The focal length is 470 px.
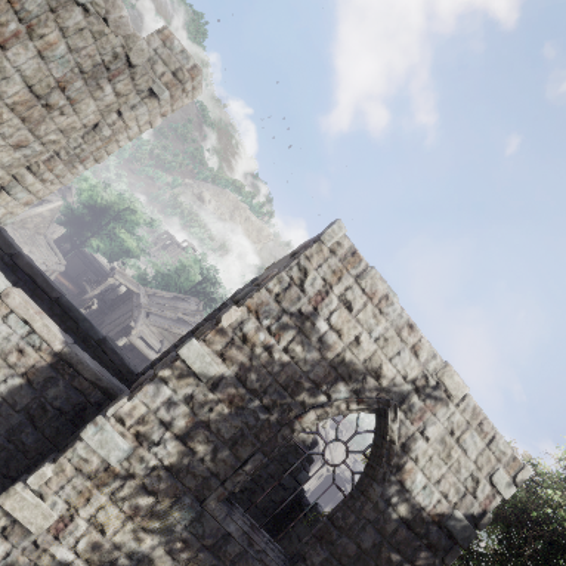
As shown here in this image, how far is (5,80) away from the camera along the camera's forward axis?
8997 millimetres

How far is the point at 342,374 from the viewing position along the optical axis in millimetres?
7743

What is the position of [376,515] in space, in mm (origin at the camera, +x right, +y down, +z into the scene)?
(1612, 4013, 7673)

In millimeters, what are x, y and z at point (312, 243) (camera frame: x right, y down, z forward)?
(526, -629, 7857)

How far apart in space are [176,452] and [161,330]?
27714 mm

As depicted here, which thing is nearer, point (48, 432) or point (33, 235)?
point (48, 432)

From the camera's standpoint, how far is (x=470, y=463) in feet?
26.4

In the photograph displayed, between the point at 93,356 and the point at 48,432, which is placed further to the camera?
the point at 93,356

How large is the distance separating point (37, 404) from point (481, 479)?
777 centimetres

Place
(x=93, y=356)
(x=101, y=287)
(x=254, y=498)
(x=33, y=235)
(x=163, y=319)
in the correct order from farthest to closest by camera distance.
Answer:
(x=101, y=287)
(x=33, y=235)
(x=163, y=319)
(x=254, y=498)
(x=93, y=356)

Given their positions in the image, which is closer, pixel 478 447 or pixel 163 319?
pixel 478 447

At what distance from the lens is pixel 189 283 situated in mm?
55144

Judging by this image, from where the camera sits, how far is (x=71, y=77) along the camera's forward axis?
33.1 ft

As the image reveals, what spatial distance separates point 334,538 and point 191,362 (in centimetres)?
377

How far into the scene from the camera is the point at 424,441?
7.92 metres

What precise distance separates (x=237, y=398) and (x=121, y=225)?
1937 inches

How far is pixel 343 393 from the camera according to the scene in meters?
7.72

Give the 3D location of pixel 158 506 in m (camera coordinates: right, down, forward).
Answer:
(-1.83, 3.36, 7.10)

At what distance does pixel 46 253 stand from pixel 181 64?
2991 cm

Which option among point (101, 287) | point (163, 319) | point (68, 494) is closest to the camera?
point (68, 494)

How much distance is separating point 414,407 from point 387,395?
22.1 inches

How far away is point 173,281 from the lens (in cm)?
5391

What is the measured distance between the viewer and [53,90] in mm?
10078
